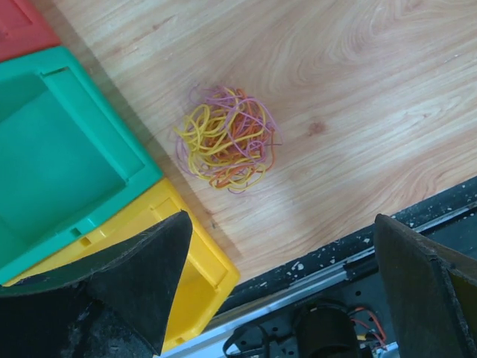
**Should the green plastic bin @ (59, 165) go left or right, in this view, to end up in line with the gripper?**
Right

**With the green plastic bin @ (59, 165) as reference, answer right or left: where is the yellow bin @ (211, 275) in the image?**
Right

**To be placed on the yellow bin @ (211, 275), does the green plastic bin @ (59, 165) have to go down or up in the frame?**
Down

